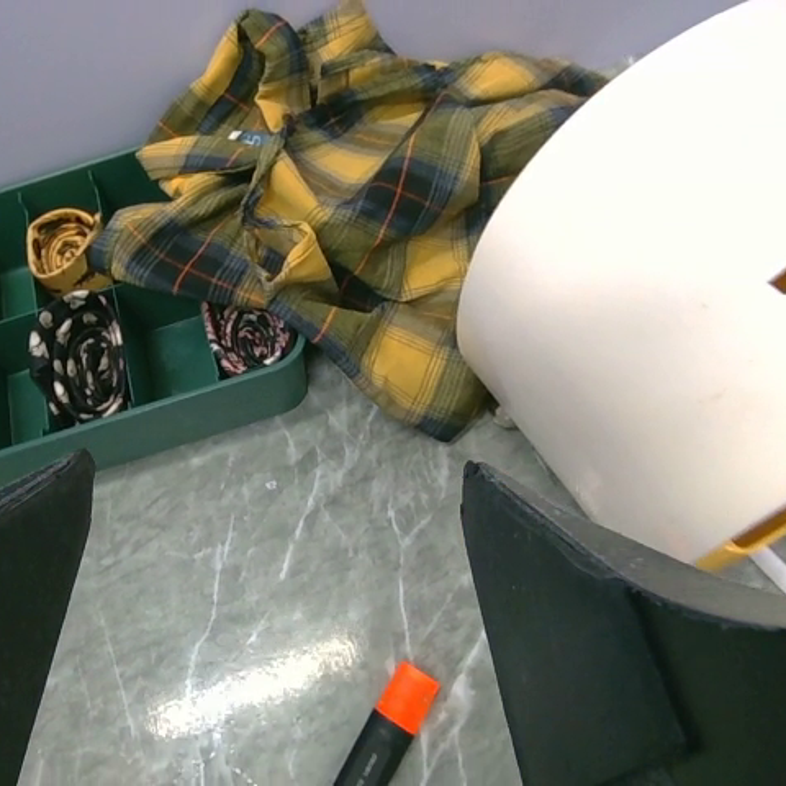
Would the gripper still be short of the yellow-and-black plaid cloth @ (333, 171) after advancing 0.2 meters in the direction it points? True or false? Answer: True.
Give the straight-line distance between the orange cap and the tool tip. Measure in meters. Answer: 0.282 meters.
How far in front of the end effector tip, along its axis, is the dark green divided tray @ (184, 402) in meters? Answer: 0.174 meters.
